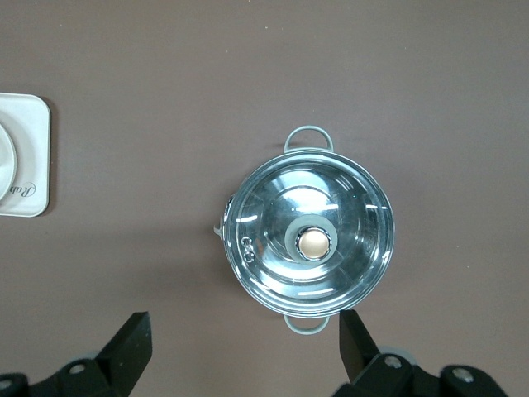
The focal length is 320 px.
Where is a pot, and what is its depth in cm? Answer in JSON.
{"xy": [306, 231], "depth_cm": 41.6}
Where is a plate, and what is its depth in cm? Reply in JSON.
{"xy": [8, 155], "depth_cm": 58.2}
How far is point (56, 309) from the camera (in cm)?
60.5
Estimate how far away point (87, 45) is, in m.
0.569
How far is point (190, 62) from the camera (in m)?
0.569
